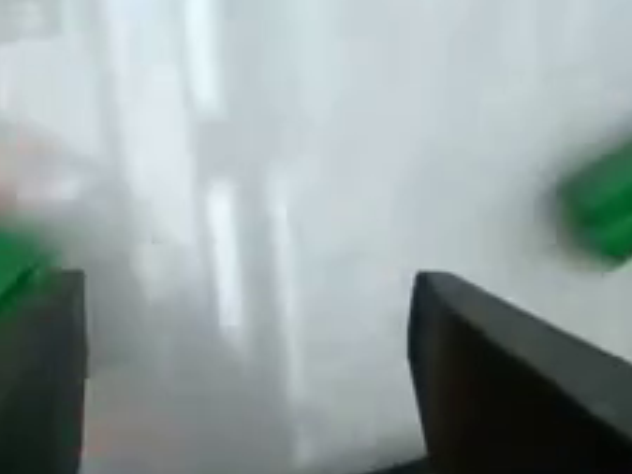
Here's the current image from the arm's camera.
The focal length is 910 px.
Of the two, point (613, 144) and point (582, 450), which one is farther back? point (613, 144)
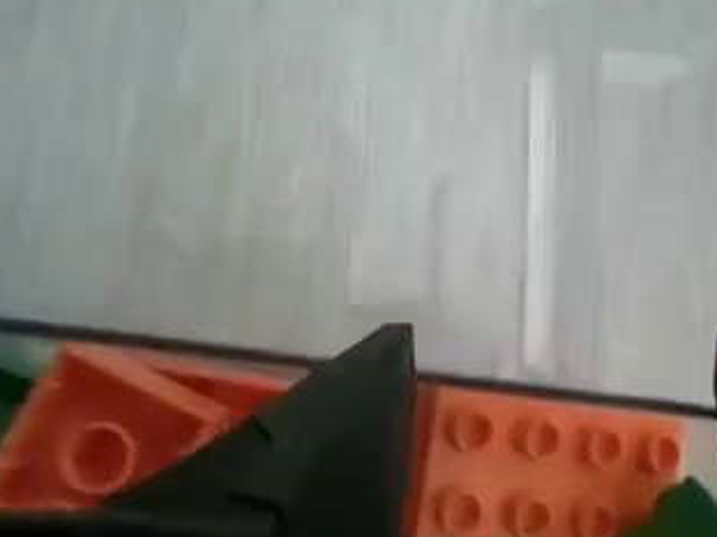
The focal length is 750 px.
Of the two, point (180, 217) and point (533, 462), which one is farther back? point (180, 217)
